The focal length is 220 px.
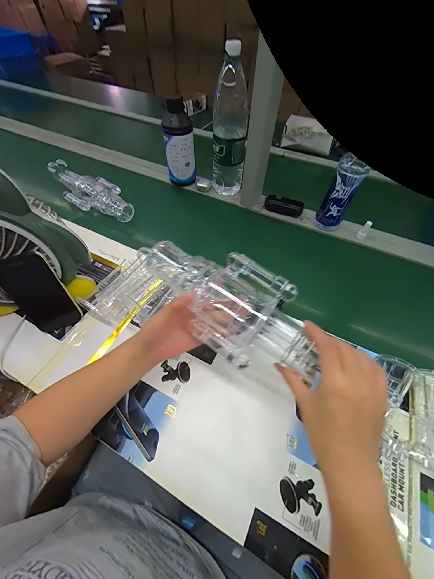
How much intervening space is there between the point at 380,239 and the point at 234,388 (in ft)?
1.842

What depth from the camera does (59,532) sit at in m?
0.261

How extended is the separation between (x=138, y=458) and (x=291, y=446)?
0.739ft

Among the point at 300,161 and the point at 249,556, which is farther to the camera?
the point at 300,161

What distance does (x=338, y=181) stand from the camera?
0.526 meters

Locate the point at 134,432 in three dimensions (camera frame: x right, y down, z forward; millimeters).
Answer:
(-126, 218, 343)

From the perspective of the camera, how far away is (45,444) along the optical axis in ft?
0.961

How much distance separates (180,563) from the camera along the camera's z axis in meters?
0.292

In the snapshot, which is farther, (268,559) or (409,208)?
(409,208)

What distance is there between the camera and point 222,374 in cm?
38.5

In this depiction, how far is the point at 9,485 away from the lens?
0.246 meters

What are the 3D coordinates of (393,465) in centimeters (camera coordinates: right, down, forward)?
(25.8, 25.8, 32.9)

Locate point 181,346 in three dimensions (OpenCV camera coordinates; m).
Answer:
(-0.051, 0.083, 0.327)

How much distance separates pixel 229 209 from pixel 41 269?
567 millimetres

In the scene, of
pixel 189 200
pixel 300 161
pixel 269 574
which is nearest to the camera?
pixel 269 574

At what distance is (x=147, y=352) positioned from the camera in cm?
30.7

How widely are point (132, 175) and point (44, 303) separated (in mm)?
518

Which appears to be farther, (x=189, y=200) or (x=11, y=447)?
(x=189, y=200)

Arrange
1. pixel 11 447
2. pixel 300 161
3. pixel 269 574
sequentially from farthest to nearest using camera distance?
pixel 300 161
pixel 269 574
pixel 11 447

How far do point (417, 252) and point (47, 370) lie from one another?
34.10 inches

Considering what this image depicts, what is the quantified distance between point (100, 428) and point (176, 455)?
0.125 metres

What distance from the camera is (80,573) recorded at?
0.200 meters

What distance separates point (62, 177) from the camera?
684 millimetres
